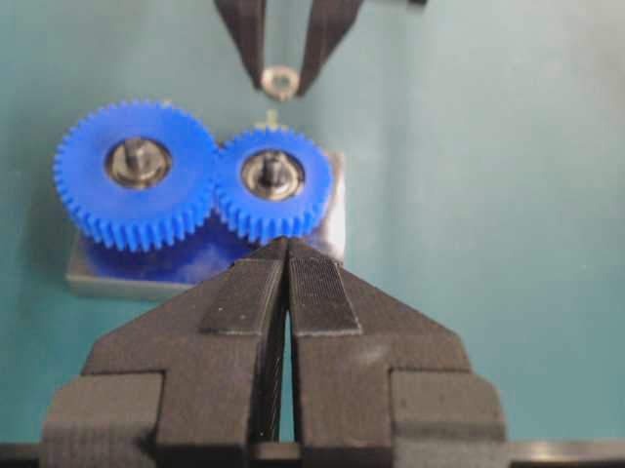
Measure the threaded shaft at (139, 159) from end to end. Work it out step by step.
Real span ≈ 1.8 cm
Endpoints: (136, 137), (141, 174)
Apparent span = √((141 - 136)² + (174 - 137)²) = 37 px
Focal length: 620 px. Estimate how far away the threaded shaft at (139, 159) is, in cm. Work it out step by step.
Distance = focal length × real span / apparent span = 620 × 1.8 / 37 = 30.2 cm
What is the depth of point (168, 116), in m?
0.325
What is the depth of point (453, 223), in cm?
37.9
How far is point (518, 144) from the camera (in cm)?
41.4
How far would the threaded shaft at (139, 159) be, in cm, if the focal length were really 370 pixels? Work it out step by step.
Distance = focal length × real span / apparent span = 370 × 1.8 / 37 = 18.0 cm
